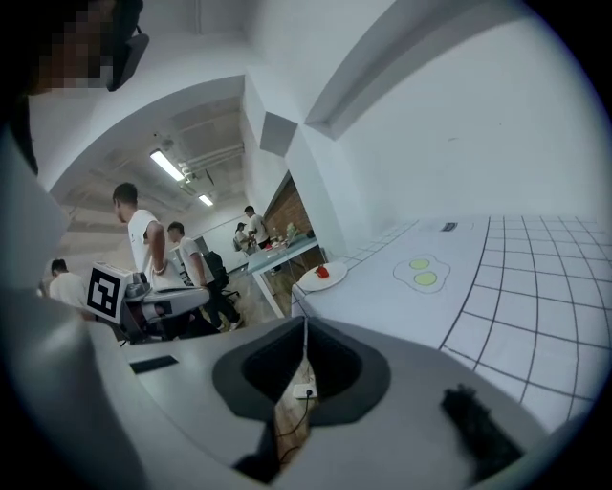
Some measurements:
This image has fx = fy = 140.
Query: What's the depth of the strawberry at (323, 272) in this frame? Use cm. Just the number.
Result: 41.6
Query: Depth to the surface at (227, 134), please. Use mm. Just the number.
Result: 2239
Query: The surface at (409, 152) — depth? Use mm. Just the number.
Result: 457
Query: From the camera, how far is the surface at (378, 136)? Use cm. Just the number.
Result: 53.5
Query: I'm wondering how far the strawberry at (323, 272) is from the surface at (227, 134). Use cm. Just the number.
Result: 334.5
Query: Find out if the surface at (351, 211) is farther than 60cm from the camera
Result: Yes
